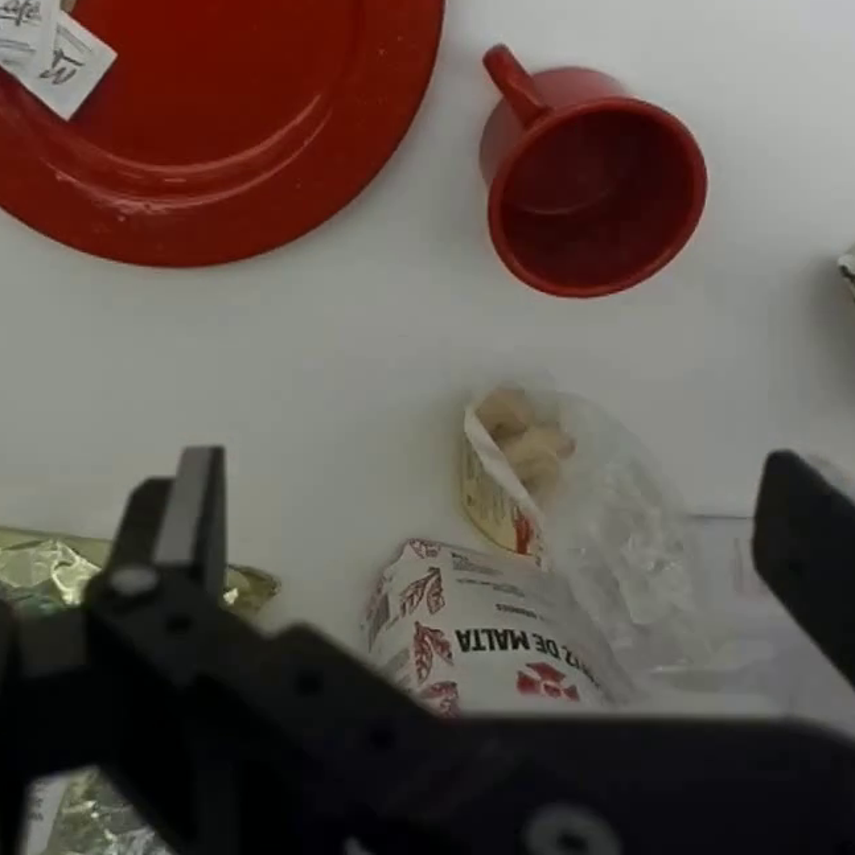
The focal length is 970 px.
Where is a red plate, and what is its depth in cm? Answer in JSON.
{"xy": [264, 4], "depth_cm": 45.2}
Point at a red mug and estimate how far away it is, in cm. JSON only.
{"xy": [594, 169], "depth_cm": 49.1}
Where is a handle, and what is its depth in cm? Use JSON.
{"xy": [510, 79], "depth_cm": 41.5}
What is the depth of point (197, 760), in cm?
10.0
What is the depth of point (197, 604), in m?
0.110
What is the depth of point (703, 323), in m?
0.535
